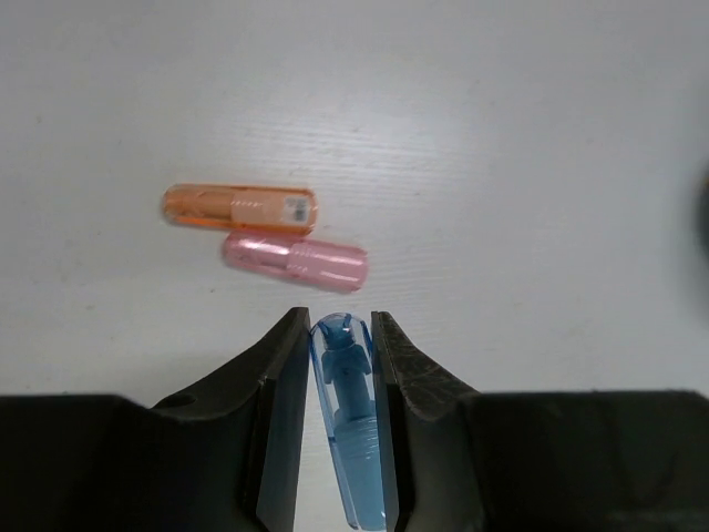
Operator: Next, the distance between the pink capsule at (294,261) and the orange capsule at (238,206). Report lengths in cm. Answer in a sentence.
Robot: The vector from the pink capsule at (294,261) to the orange capsule at (238,206) has a length of 4.4 cm.
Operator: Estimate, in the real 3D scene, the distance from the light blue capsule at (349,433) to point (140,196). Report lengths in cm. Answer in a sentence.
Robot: Taking depth into account, the light blue capsule at (349,433) and point (140,196) are 18.1 cm apart.
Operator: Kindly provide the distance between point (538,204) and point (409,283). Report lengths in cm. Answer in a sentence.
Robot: The real-world distance between point (538,204) and point (409,283) is approximately 11.5 cm.
